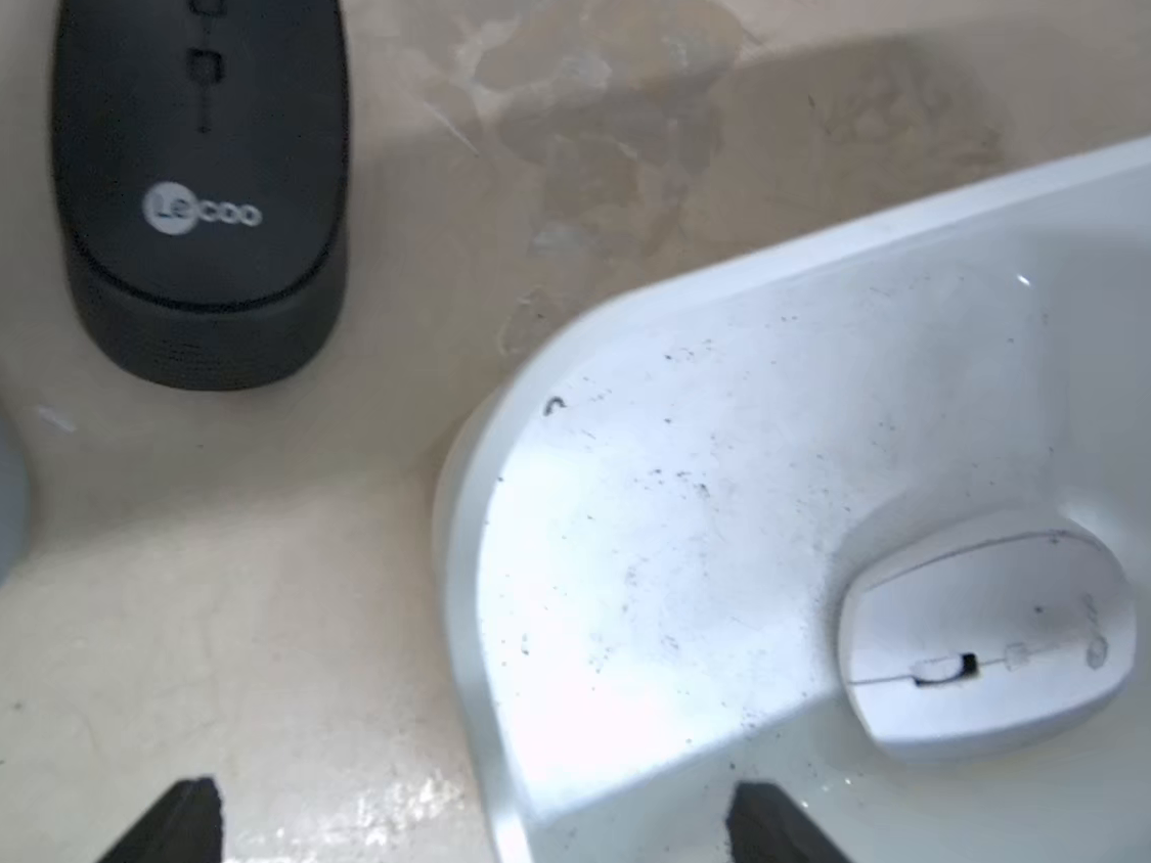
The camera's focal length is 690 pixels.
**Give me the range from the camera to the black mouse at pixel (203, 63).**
About 0.135 m

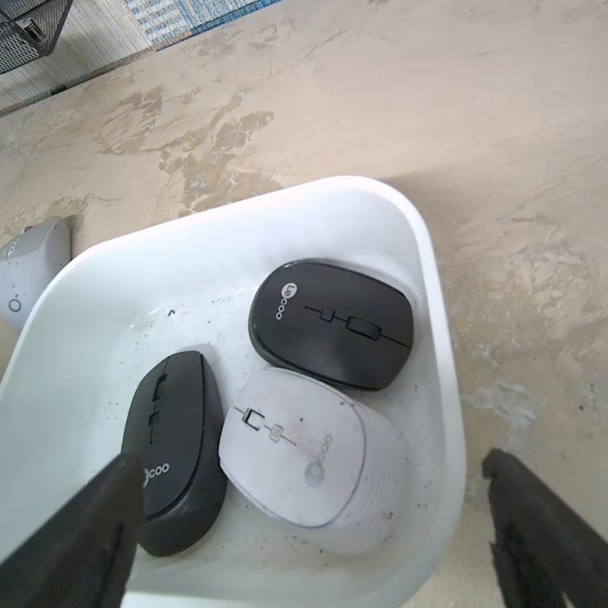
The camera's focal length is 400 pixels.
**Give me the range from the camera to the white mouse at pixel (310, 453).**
About 0.178 m

